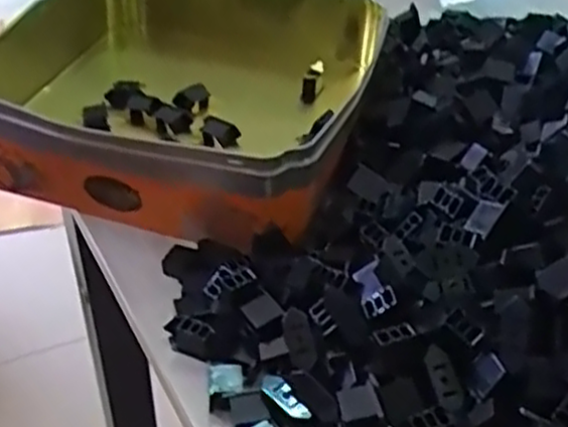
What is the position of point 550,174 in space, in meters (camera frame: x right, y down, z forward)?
(0.128, -0.018, 0.373)

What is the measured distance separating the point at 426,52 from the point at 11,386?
3.765 ft

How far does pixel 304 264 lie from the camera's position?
1.303 feet

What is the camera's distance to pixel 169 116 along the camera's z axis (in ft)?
1.748

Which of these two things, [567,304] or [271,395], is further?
[271,395]

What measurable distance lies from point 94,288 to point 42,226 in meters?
1.059

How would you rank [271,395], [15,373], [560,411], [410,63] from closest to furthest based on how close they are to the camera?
[560,411]
[271,395]
[410,63]
[15,373]

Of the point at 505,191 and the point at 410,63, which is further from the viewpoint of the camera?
the point at 410,63

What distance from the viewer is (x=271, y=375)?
37.7cm

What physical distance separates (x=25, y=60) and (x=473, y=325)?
0.346 metres

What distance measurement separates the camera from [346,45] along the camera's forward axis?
2.103ft

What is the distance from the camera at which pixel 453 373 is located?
0.346 metres

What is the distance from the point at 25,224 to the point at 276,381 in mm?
1355

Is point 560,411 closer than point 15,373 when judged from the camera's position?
Yes

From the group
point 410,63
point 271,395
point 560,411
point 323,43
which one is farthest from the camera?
point 323,43

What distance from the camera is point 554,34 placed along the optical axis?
47.7cm

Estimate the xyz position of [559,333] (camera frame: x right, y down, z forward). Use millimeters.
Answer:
(119, 52, 331)

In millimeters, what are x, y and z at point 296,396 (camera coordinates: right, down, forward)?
(6, 90, 367)

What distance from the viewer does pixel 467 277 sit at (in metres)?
0.371

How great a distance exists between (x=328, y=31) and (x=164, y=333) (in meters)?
0.344

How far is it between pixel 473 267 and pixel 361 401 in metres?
0.086

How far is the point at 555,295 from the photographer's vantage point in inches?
13.26

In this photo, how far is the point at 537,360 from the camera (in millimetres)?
332
